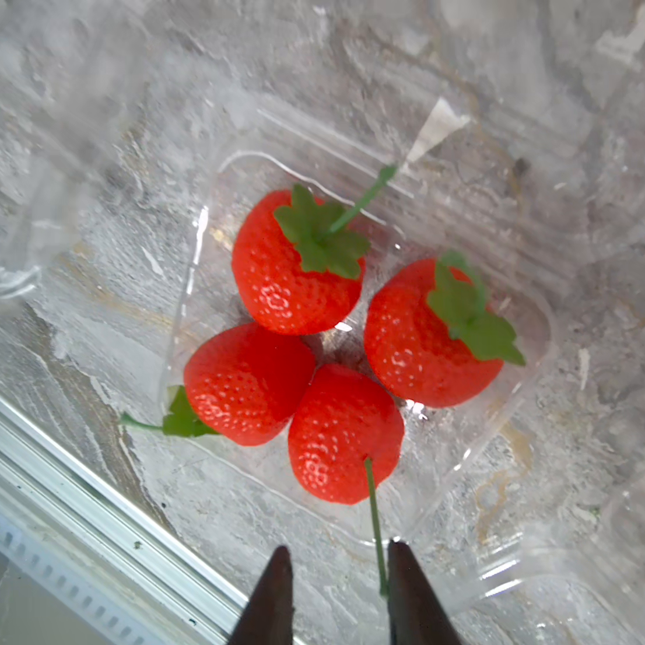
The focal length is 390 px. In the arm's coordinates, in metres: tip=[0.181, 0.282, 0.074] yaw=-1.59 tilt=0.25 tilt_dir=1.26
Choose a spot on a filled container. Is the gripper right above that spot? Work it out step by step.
Filled container: at (450, 448)
Going straight down, the gripper lands at: (376, 462)
Gap right in the image: about 0.025 m
Gap up in the image: about -0.010 m, ignoring height (the point only appears above the landing spot because of the viewpoint)
Image right, in the arm's axes = (cos(yaw), sin(yaw)) = (cos(-1.59), sin(-1.59)) = (-0.019, -1.000)
Image up, in the arm's axes = (-sin(yaw), cos(yaw)) = (1.000, -0.019)
Move = gap right * image right + gap up * image up = 0.025 * (-0.019, -1.000) + (-0.010) * (1.000, -0.019) = (-0.010, -0.025) m
New position = tip + move = (0.181, 0.282) + (-0.010, -0.025) = (0.171, 0.257) m
Distance to move = sqrt((-0.010)^2 + (-0.025)^2) = 0.027 m
Lined up (within 0.02 m)? 0.027 >= 0.02, so no
